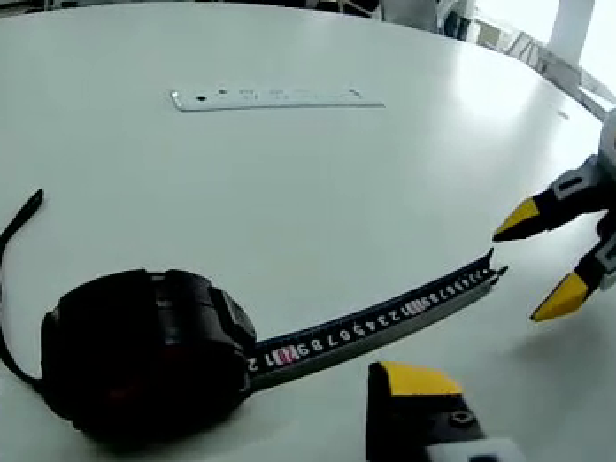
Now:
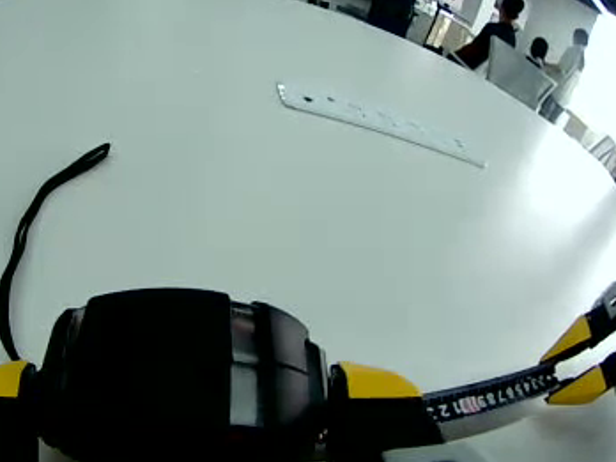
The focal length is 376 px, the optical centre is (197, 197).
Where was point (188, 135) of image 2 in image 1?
[105, 162]
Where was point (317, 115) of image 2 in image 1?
[214, 110]
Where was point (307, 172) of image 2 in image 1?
[212, 163]
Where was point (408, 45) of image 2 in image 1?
[297, 12]
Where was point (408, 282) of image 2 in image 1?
[323, 228]
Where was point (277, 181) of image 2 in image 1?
[188, 178]
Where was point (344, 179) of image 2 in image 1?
[247, 159]
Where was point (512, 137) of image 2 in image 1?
[414, 68]
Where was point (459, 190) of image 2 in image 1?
[361, 135]
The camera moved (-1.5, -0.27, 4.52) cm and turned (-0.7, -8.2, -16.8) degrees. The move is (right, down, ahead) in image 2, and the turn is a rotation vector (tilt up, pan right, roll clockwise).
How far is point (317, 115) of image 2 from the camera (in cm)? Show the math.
Same point in image 1: (214, 110)
Lens distortion: too large to triangulate
Depth: about 35.1 cm
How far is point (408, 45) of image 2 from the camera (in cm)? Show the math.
Same point in image 1: (297, 12)
Lens distortion: too large to triangulate
Depth: about 79.7 cm
